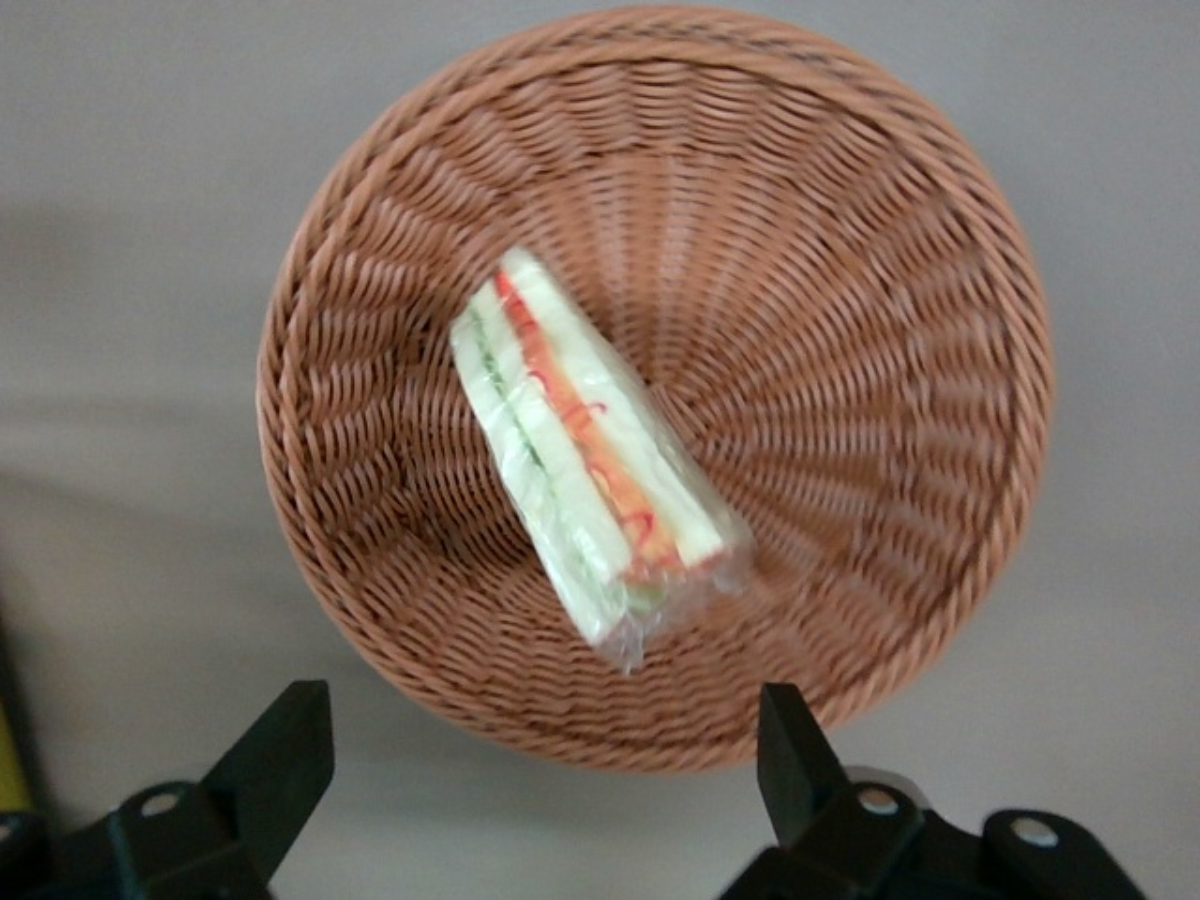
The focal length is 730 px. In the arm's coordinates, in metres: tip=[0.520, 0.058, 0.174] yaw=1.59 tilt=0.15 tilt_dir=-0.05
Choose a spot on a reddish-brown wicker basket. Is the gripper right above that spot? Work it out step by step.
Reddish-brown wicker basket: at (780, 233)
Spot straight below the gripper: (563, 587)
Offset right in the image ~ 0.082 m
Offset up in the image ~ 0.095 m
Image right, in the arm's axes = (cos(yaw), sin(yaw)) = (cos(1.59), sin(1.59)) = (-0.019, 1.000)
Image up, in the arm's axes = (-sin(yaw), cos(yaw)) = (-1.000, -0.019)
Move = offset right * image right + offset up * image up = 0.082 * (-0.019, 1.000) + 0.095 * (-1.000, -0.019) = (-0.097, 0.080) m
Target = tip + move = (0.520, 0.058) + (-0.097, 0.080) = (0.423, 0.138) m
Distance to move = sqrt((-0.097)**2 + 0.080**2) = 0.126 m
Lined up (within 0.02 m)? 0.126 >= 0.02, so no
